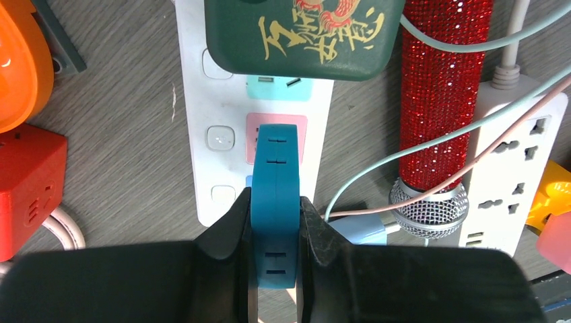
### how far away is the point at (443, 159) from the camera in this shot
Looks like 17.1 centimeters.

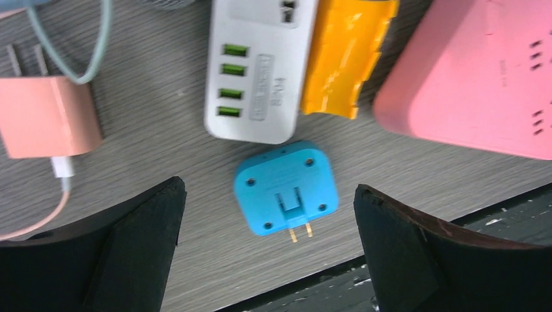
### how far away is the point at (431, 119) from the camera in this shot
Looks like 14.6 centimeters.

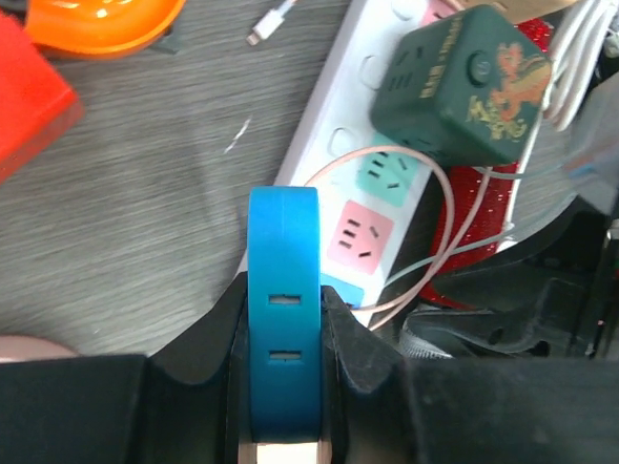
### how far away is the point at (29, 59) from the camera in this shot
Looks like 15.6 centimeters.

